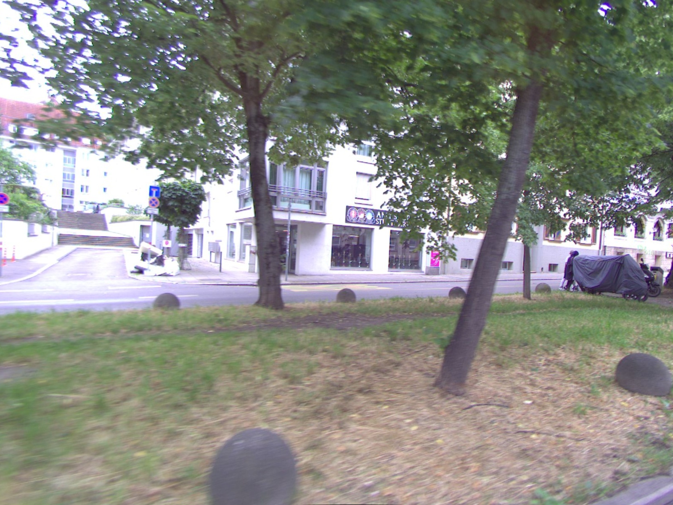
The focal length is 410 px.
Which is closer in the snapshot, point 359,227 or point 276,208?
point 276,208

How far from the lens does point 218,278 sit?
15.8 metres

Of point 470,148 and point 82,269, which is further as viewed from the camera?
point 82,269

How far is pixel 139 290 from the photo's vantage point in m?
12.4

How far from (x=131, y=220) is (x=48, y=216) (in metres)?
6.22

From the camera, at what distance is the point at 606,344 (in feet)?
18.5

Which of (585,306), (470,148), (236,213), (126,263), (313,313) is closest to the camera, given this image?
(470,148)

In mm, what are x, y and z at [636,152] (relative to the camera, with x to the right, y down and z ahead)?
(4082, -1307, 5474)

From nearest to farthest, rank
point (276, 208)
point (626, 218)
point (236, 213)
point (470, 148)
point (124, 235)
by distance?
point (470, 148) < point (626, 218) < point (276, 208) < point (236, 213) < point (124, 235)

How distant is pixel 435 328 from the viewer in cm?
626

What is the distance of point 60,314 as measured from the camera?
6900 mm

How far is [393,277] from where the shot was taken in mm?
18938

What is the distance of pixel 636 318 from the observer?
7264 mm

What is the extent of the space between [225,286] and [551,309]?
9812 millimetres

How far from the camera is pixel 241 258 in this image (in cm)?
2207

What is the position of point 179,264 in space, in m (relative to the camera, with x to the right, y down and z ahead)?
(-7.44, 0.53, 20.10)

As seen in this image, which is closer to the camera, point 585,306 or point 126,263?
point 585,306

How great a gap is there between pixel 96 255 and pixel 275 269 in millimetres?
20633

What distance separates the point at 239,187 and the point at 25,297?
1062 cm

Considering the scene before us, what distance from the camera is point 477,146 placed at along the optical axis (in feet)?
15.3

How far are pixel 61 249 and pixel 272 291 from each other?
2476 cm

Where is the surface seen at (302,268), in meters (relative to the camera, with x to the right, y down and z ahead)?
(-1.57, 0.70, 19.42)

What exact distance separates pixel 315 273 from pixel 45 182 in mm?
78342
